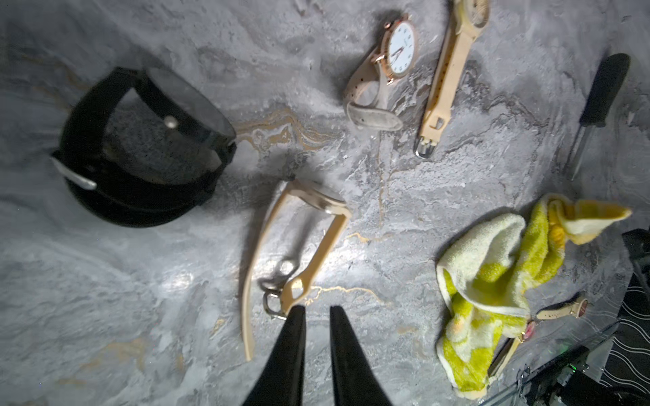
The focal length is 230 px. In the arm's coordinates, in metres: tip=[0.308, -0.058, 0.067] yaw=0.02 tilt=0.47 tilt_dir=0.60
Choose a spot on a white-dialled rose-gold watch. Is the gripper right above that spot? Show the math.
White-dialled rose-gold watch: at (398, 49)
Going straight down, the gripper lands at: (283, 252)
Error right in the picture ~ 0.076 m
Error up in the picture ~ 0.121 m
Picture right, in the arm's axes = (cos(yaw), sin(yaw)) = (cos(0.02), sin(0.02)) = (1.000, 0.020)
Picture up, in the arm's axes = (-sin(yaw), cos(yaw)) = (-0.020, 1.000)
Move = error right * picture right + error up * picture up = 0.076 * (1.000, 0.020) + 0.121 * (-0.020, 1.000) = (0.074, 0.123) m
New position = tip + move = (0.308, -0.058) + (0.074, 0.123) = (0.382, 0.065) m
Length of the move = sqrt(0.074**2 + 0.123**2) = 0.144 m
Lined up (within 0.02 m)? 0.144 >= 0.02, so no
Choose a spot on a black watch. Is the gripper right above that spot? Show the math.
Black watch: at (141, 147)
Going straight down, the gripper lands at: (283, 252)
Error right in the picture ~ -0.069 m
Error up in the picture ~ 0.066 m
Picture right, in the arm's axes = (cos(yaw), sin(yaw)) = (cos(0.02), sin(0.02)) = (1.000, 0.020)
Picture up, in the arm's axes = (-sin(yaw), cos(yaw)) = (-0.020, 1.000)
Move = error right * picture right + error up * picture up = -0.069 * (1.000, 0.020) + 0.066 * (-0.020, 1.000) = (-0.070, 0.065) m
New position = tip + move = (0.308, -0.058) + (-0.070, 0.065) = (0.238, 0.007) m
Length of the move = sqrt((-0.070)**2 + 0.065**2) = 0.096 m
Lined up (within 0.02 m)? 0.096 >= 0.02, so no
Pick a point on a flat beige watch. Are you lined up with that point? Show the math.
Flat beige watch: at (454, 59)
Going straight down, the gripper lands at: (283, 252)
Error right in the picture ~ 0.125 m
Error up in the picture ~ 0.121 m
Picture right, in the arm's axes = (cos(yaw), sin(yaw)) = (cos(0.02), sin(0.02)) = (1.000, 0.020)
Picture up, in the arm's axes = (-sin(yaw), cos(yaw)) = (-0.020, 1.000)
Move = error right * picture right + error up * picture up = 0.125 * (1.000, 0.020) + 0.121 * (-0.020, 1.000) = (0.123, 0.123) m
New position = tip + move = (0.308, -0.058) + (0.123, 0.123) = (0.431, 0.065) m
Length of the move = sqrt(0.123**2 + 0.123**2) = 0.174 m
Lined up (within 0.02 m)? 0.174 >= 0.02, so no
